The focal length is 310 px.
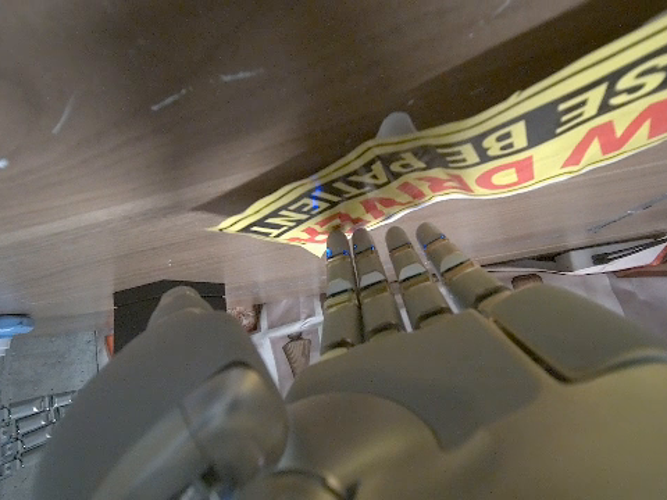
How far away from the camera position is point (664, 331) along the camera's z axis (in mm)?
502

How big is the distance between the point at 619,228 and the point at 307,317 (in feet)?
1.929

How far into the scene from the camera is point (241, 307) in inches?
31.69

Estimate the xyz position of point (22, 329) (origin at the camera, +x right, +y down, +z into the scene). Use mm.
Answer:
(-427, 102, 441)

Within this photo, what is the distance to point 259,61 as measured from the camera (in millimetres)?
81

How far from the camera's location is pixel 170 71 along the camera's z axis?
82 mm

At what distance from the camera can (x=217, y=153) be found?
11.9 centimetres

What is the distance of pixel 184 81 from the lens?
85 millimetres

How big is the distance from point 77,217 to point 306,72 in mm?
144

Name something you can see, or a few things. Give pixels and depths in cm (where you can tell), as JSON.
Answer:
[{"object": "block", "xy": [132, 318], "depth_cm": 35.0}, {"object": "sticker", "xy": [534, 132]}]

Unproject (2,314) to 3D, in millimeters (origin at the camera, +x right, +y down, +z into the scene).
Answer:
(-438, 79, 424)

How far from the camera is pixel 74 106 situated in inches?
3.52

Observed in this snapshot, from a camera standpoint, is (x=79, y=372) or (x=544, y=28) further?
(x=79, y=372)

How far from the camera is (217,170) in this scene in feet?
0.430

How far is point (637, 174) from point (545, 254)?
430mm

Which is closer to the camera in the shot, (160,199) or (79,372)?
(160,199)

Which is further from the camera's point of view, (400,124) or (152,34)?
(400,124)

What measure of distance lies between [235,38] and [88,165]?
8.1cm
